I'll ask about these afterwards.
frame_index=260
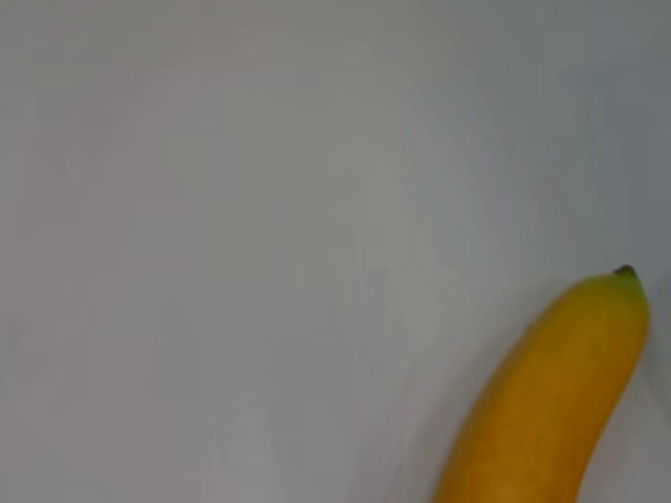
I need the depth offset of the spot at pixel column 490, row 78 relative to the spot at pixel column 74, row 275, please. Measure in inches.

4 inches

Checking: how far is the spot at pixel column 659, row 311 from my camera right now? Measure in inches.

11 inches

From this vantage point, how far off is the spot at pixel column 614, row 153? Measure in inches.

13 inches

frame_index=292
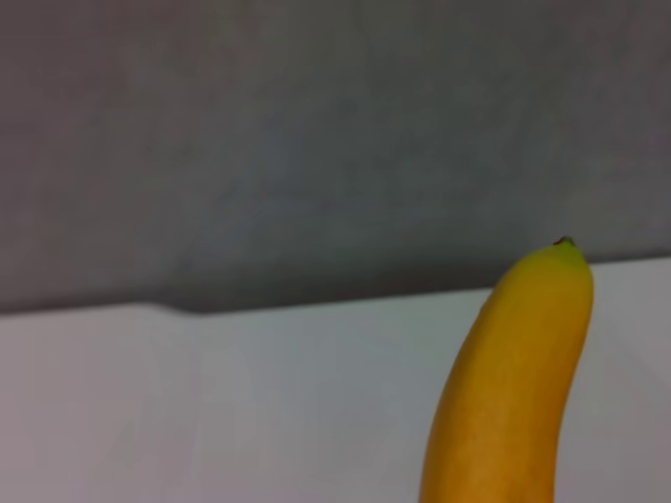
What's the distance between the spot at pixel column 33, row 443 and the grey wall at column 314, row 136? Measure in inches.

12 inches

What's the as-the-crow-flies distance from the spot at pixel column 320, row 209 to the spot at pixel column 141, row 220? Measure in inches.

6 inches

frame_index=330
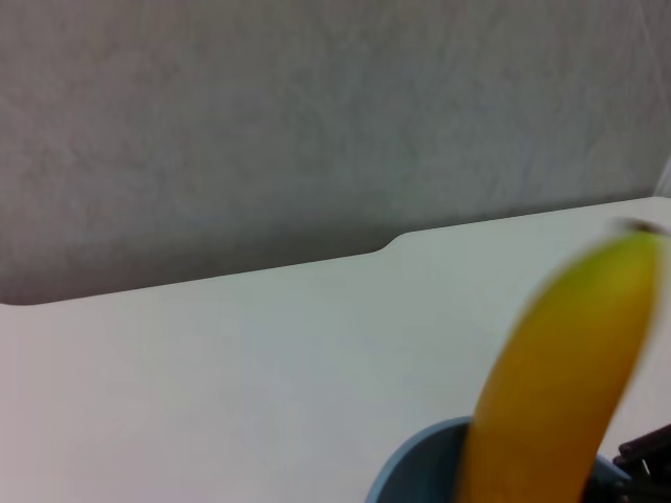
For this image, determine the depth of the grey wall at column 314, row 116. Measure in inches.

22 inches

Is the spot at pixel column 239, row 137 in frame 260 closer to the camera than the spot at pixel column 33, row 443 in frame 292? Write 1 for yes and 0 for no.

1

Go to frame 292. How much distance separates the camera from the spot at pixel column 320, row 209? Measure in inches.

23 inches

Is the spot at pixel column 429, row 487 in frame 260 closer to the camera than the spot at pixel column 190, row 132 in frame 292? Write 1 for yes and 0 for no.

1

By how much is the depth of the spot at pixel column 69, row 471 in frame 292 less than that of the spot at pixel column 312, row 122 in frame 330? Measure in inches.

5 inches

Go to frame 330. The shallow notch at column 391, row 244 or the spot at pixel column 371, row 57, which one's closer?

The spot at pixel column 371, row 57

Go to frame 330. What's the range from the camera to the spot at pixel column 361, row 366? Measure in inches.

19 inches

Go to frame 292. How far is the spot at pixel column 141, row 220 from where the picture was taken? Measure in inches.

21 inches

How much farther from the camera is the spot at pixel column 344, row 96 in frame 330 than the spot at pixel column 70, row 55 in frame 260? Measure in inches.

8 inches

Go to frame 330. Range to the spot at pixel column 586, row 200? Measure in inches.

30 inches

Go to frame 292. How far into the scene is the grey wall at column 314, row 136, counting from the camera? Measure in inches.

21 inches

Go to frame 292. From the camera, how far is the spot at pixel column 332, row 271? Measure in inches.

24 inches

